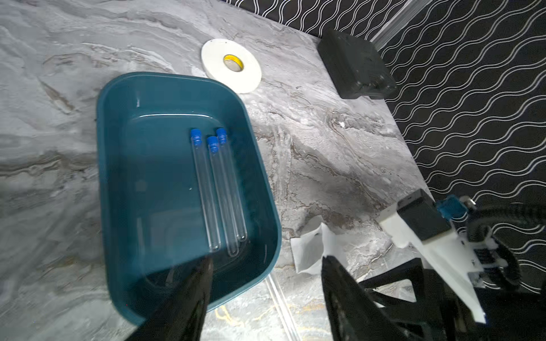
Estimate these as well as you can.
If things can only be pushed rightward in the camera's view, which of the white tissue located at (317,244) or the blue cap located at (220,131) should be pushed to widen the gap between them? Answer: the white tissue
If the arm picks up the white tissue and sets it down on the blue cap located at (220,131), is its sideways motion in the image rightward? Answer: no
